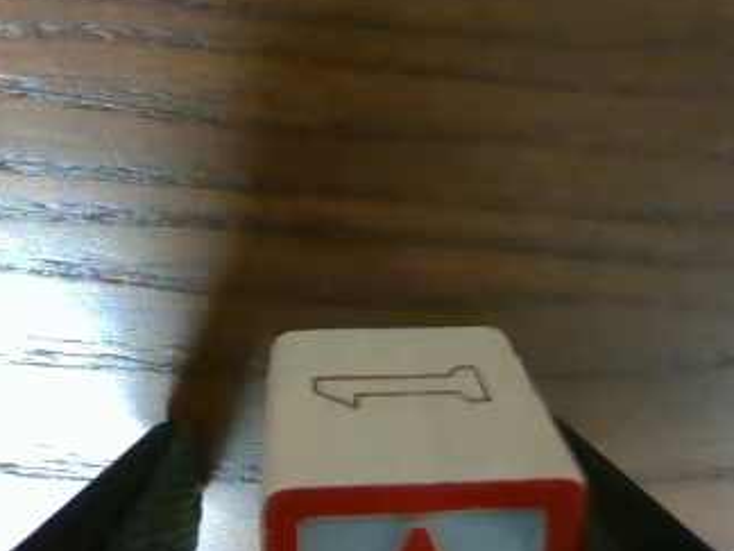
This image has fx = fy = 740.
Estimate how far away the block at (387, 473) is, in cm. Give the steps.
Real size ≈ 2.9 cm
Opposite edges: (266, 473), (581, 473)
Size in the image = 581 − 266 = 315 px
Depth = focal length × real size / size in the image = 740 × 2.9 / 315 = 6.8 cm
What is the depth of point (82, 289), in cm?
9.0
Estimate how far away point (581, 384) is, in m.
0.099
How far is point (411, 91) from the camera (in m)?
0.086
